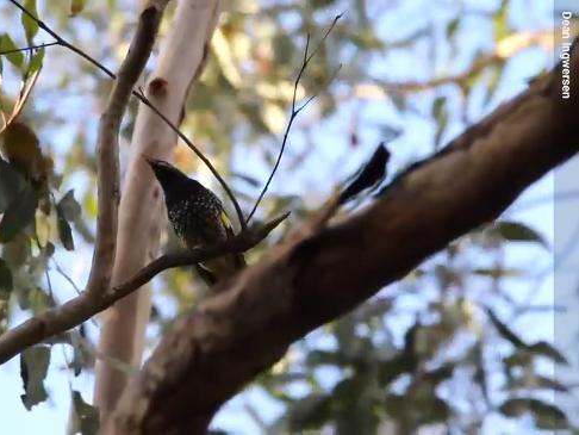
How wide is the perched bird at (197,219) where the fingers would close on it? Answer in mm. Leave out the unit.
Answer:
60
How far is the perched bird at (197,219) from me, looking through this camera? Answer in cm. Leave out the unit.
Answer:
191.2
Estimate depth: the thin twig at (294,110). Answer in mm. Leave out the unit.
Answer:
1333
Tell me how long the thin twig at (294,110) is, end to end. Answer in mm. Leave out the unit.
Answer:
187
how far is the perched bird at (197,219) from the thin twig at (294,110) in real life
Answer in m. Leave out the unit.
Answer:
0.591
